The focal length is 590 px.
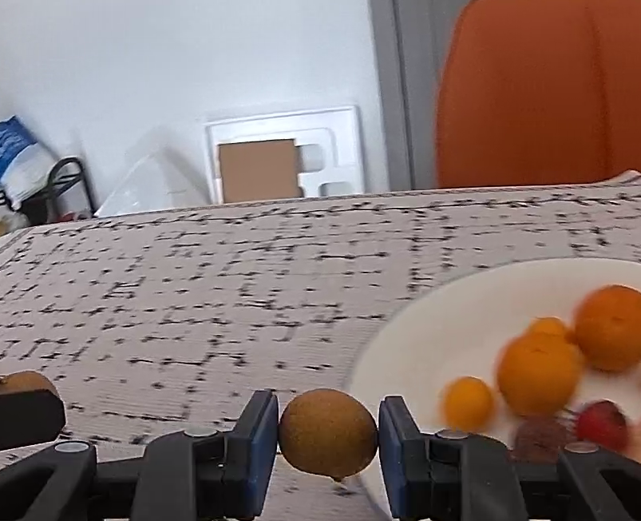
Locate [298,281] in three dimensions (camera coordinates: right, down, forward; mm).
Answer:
(-14, 14, 397)

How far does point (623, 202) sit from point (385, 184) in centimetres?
134.6

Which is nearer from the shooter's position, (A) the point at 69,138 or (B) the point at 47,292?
(B) the point at 47,292

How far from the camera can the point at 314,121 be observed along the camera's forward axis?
1.711m

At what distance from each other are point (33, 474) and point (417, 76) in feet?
5.431

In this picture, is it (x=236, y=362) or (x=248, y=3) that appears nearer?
(x=236, y=362)

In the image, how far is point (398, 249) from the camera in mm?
411

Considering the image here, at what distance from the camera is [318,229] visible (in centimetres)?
47.0

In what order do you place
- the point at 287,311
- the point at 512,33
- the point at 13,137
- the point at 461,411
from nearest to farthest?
the point at 461,411 → the point at 287,311 → the point at 512,33 → the point at 13,137

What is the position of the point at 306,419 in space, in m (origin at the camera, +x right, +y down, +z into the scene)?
(-0.003, 0.034, 0.125)

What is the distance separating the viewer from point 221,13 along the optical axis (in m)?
1.630

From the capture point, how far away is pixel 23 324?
39.7cm

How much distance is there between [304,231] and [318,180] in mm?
1323

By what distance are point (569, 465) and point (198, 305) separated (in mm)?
324

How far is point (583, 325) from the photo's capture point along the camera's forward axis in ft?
0.850

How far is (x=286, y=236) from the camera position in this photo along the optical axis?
1.531 feet

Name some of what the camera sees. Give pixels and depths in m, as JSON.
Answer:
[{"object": "orange chair", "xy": [607, 87], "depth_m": 0.700}, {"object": "small red fruit", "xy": [603, 422], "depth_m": 0.213}]

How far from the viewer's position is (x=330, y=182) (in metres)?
1.774
